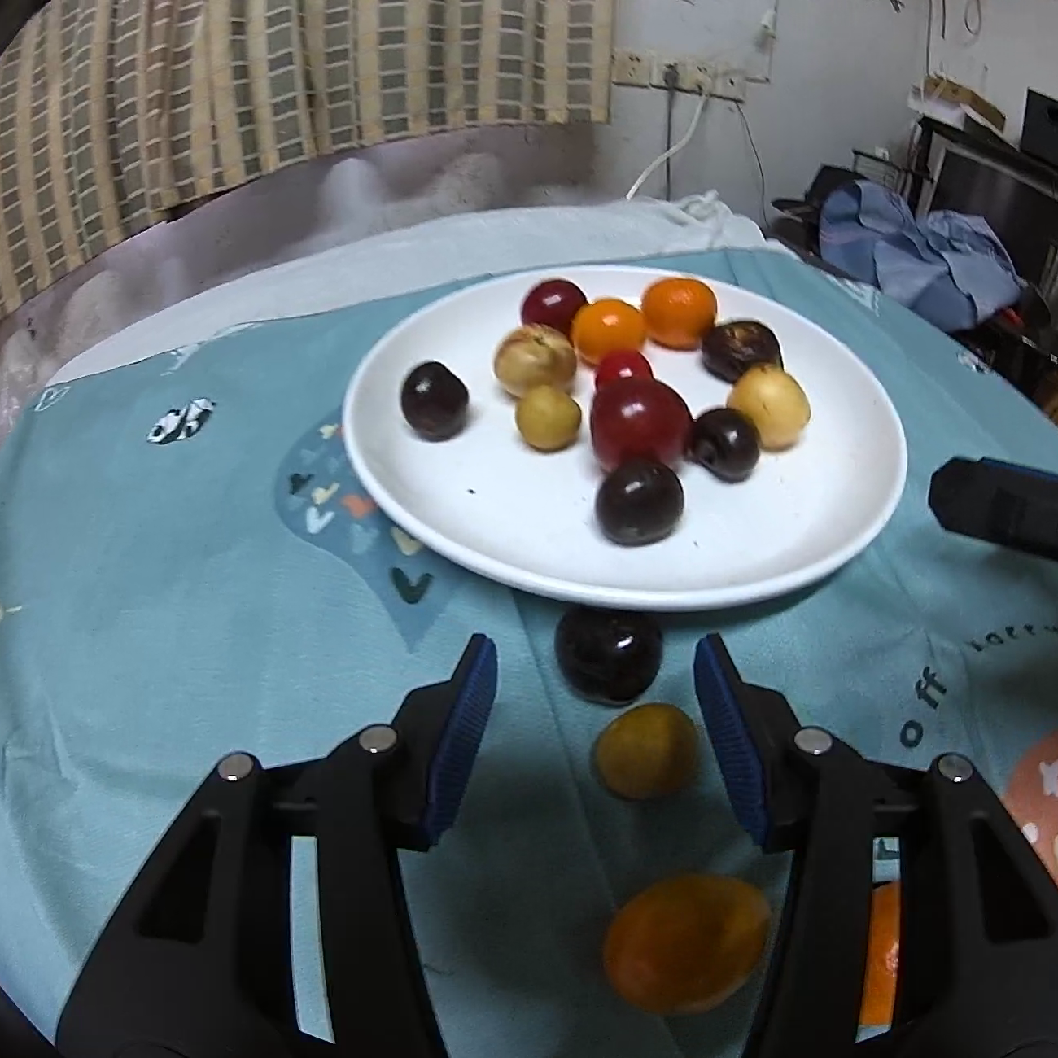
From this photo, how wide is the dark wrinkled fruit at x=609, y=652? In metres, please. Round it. 0.03
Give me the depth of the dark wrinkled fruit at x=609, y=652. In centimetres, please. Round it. 13
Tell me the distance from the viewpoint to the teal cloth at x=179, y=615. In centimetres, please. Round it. 15
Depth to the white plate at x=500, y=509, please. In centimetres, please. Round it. 19
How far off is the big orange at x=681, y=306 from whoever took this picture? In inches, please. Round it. 10
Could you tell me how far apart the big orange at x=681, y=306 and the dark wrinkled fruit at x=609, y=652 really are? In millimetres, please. 206
